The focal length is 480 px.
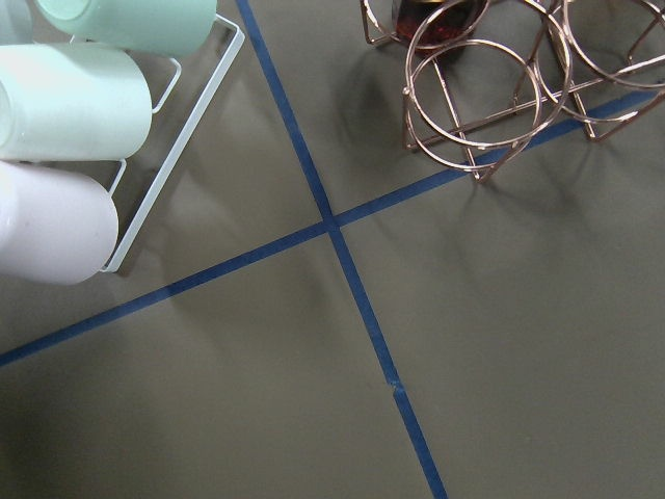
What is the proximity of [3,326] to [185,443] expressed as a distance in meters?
0.191

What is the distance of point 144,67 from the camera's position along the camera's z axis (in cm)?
40.7

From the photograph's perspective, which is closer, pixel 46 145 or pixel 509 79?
pixel 46 145

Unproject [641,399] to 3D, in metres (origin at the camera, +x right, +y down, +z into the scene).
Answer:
(0.222, 0.106, 0.346)

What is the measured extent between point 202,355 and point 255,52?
0.251 metres

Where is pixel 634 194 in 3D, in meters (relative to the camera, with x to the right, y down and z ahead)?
(0.220, -0.042, 0.352)

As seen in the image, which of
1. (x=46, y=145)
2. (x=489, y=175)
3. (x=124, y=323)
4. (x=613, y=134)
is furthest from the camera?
(x=124, y=323)

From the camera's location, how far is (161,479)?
39.2cm

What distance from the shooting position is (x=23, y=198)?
248mm

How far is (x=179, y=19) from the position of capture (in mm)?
296

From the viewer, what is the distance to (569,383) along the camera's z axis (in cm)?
35.3

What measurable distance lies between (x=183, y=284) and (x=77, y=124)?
0.160 m

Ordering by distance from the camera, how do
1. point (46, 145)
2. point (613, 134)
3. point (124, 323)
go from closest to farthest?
point (46, 145) → point (613, 134) → point (124, 323)

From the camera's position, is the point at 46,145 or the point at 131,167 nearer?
the point at 46,145

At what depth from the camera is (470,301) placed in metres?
0.365

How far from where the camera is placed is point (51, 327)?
0.411m

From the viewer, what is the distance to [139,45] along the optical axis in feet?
0.970

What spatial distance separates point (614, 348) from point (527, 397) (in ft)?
0.235

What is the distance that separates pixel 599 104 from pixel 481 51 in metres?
0.096

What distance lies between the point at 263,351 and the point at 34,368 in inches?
7.94

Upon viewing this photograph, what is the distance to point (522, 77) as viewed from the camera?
0.352m

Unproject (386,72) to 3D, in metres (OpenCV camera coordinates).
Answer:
(0.042, -0.142, 0.381)

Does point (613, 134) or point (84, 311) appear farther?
point (84, 311)
